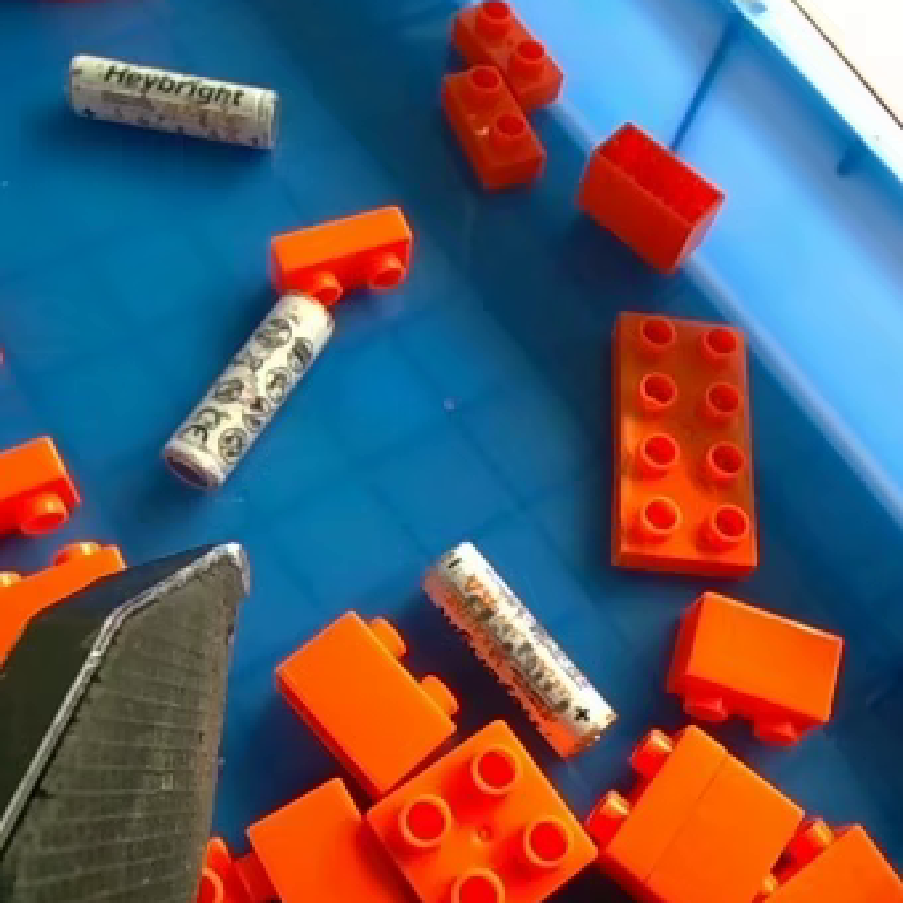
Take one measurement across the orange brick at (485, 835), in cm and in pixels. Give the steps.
Real size ~ 2.8 cm
Opposite edges: (411, 889), (552, 788)
Size in pixels = sqrt((552 - 411)**2 + (889 - 788)**2) = 173 px
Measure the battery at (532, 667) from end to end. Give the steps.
Real size ~ 4.3 cm
Opposite edges: (441, 557), (593, 741)
Size in pixels = sqrt((593 - 441)**2 + (741 - 557)**2) = 239 px
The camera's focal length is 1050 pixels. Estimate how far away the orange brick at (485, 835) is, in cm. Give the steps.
Distance = focal length * real size / size in pixels = 1050 * 2.8 / 173 = 17.0 cm
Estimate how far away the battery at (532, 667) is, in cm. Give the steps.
Distance = focal length * real size / size in pixels = 1050 * 4.3 / 239 = 18.9 cm
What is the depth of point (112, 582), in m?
0.083
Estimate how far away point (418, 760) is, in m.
0.178
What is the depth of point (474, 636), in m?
0.191
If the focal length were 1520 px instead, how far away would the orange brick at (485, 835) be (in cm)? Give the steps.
Distance = focal length * real size / size in pixels = 1520 * 2.8 / 173 = 24.6 cm
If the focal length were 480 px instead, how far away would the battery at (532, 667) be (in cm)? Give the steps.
Distance = focal length * real size / size in pixels = 480 * 4.3 / 239 = 8.6 cm
